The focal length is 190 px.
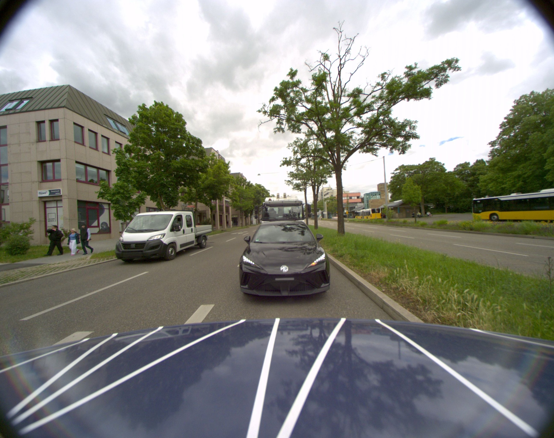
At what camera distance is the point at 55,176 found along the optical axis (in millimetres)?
16130

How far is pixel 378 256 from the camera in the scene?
6.70m

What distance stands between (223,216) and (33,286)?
36.3 metres

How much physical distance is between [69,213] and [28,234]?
2.95m

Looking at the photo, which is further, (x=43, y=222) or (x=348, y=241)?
(x=43, y=222)

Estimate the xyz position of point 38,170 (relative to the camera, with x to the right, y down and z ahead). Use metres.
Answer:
(-19.66, -4.10, 15.95)

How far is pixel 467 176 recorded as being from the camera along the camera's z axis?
54881 mm

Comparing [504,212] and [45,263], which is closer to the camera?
[45,263]

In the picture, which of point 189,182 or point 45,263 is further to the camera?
point 189,182

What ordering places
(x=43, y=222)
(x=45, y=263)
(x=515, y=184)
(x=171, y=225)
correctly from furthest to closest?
(x=515, y=184) > (x=43, y=222) > (x=45, y=263) > (x=171, y=225)

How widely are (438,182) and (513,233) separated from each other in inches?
1281

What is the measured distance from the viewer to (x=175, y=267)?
7.38 metres

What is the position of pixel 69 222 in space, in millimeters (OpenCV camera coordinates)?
(-16808, 113, 15650)

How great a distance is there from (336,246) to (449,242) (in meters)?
7.49

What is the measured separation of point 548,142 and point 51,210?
46.7 m

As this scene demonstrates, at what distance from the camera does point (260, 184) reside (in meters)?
71.3

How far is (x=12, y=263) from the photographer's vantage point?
9915 millimetres

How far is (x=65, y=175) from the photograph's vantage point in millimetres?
15686

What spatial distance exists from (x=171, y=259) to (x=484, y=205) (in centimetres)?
3330

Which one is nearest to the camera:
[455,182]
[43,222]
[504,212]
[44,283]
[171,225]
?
[44,283]

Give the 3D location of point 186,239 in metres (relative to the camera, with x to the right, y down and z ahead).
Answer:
(-4.48, 0.92, 9.57)

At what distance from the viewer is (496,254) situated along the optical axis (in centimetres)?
757

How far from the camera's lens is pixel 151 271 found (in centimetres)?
703
